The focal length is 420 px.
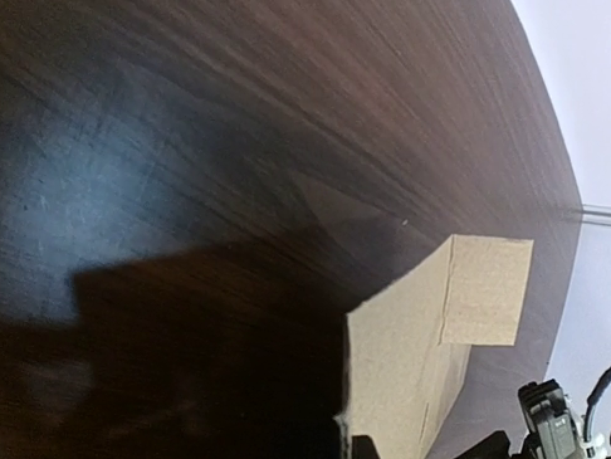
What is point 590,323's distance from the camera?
0.595m

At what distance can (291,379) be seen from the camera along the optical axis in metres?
0.184

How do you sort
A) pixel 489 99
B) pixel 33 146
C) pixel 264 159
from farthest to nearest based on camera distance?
1. pixel 489 99
2. pixel 264 159
3. pixel 33 146

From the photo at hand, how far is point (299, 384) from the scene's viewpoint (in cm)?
19.0

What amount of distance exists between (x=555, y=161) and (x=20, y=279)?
1.756ft

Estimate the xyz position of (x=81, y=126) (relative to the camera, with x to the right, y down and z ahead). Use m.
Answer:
(-0.062, -0.028, 0.103)

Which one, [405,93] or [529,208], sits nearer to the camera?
[405,93]

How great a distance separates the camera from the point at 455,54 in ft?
0.771

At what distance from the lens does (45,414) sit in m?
0.106

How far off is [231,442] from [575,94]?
1.536 ft

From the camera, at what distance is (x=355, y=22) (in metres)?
0.169

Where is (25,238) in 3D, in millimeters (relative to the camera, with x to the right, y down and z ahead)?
(-76, 2, 98)

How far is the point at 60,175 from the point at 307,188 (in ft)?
0.313

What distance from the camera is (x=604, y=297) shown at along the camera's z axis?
1.936ft

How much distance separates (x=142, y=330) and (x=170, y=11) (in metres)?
0.100

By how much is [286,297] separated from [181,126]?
8.2 centimetres

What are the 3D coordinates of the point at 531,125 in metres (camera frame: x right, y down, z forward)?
(0.221, -0.104, 0.367)

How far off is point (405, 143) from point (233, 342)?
0.131 meters

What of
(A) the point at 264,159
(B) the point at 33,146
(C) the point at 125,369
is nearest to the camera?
(B) the point at 33,146

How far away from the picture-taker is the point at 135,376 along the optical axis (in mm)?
128

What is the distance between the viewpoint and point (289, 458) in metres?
0.194

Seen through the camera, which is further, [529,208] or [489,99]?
[529,208]

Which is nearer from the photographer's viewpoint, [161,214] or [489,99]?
[161,214]
